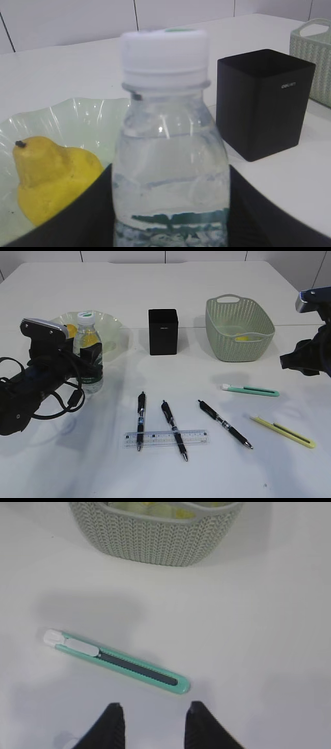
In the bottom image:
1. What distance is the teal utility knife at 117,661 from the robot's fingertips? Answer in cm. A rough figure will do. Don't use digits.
fifteen centimetres
